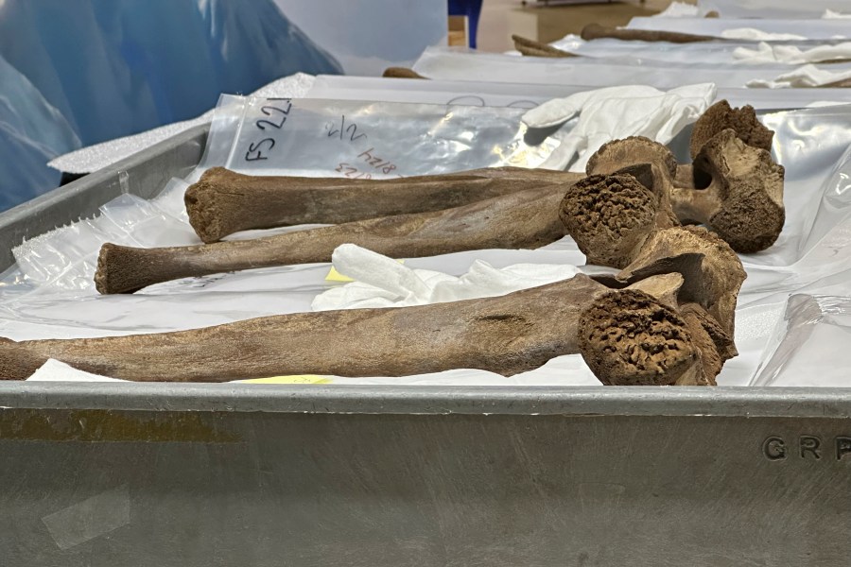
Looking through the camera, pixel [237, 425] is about 84 centimeters away.
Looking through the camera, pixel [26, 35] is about 154 centimeters away.
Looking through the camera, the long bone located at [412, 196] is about 132 centimeters away.
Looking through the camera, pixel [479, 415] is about 81 centimeters away.
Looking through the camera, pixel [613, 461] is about 82 centimeters away.
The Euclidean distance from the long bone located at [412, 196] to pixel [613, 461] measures 55 centimeters.
